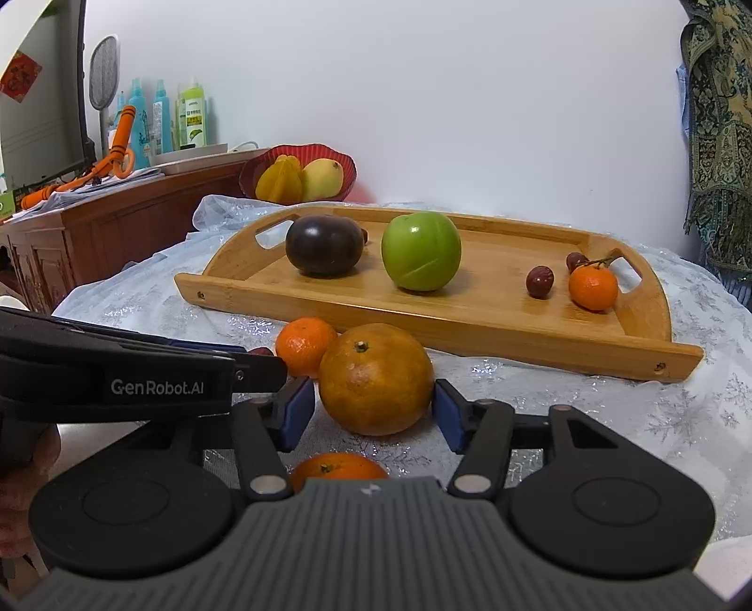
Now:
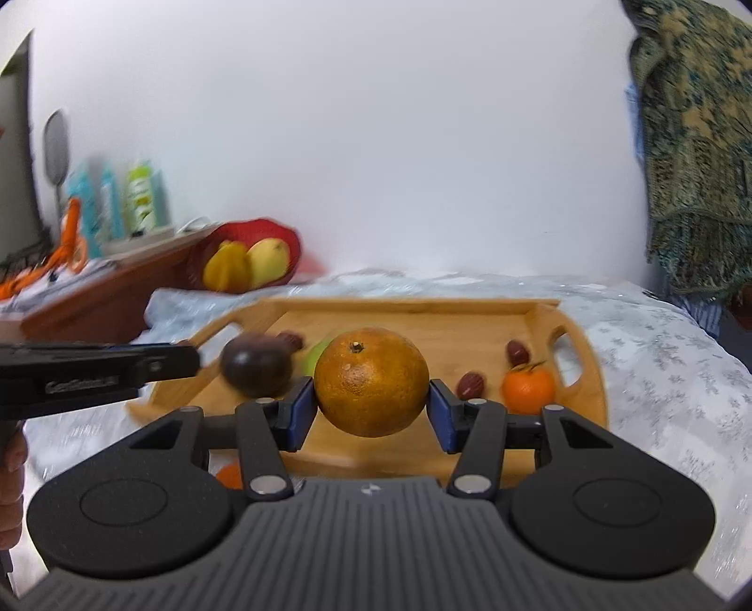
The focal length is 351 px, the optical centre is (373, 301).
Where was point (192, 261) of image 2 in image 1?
[242, 178]
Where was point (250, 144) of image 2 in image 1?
[309, 74]
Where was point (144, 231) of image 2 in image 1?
[195, 146]
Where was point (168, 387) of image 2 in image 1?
[226, 261]
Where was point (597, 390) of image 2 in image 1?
[657, 292]
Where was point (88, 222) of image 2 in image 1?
[137, 133]
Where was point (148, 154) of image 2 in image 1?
[200, 81]
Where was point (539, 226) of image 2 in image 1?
[587, 182]
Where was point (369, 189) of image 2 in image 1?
[425, 126]
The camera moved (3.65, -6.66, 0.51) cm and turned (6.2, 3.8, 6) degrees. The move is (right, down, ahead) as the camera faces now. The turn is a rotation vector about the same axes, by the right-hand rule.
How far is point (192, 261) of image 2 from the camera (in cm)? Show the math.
In image 1: (242, 178)
Lens distortion: too large to triangulate
Depth by eye ≈ 60.3 cm
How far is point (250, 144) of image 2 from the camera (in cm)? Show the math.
In image 1: (309, 74)
Lens distortion: too large to triangulate
Depth by eye ≈ 69.8 cm
